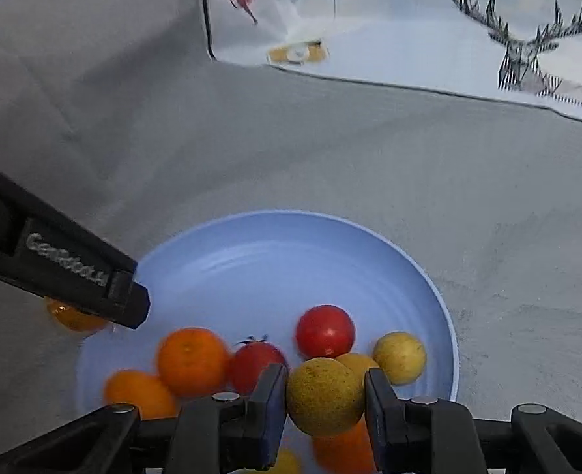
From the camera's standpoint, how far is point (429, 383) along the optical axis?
0.220 m

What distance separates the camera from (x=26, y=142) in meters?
0.300

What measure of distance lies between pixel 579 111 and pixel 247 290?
1.102ft

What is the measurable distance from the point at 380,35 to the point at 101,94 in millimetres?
310

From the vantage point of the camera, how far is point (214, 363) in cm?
23.4

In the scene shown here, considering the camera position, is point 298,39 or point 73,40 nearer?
point 73,40

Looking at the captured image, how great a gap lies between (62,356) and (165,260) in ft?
0.293

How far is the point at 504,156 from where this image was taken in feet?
1.144

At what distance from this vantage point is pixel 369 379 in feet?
0.410

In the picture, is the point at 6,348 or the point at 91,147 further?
the point at 91,147

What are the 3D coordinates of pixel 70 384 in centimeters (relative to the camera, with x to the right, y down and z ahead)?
(-13.0, 8.4, 25.6)

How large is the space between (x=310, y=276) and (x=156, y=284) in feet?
0.306

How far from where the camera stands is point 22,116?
29.5cm

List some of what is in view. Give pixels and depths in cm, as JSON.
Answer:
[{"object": "white printed cloth", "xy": [527, 2], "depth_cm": 44.4}, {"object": "round yellow fruit", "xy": [325, 395], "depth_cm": 12.4}]

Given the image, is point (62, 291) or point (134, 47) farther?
point (134, 47)

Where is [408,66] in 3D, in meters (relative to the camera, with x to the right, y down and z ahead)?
(0.115, -0.171, 0.458)

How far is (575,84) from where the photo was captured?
410 millimetres

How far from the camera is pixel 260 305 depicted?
0.277 metres
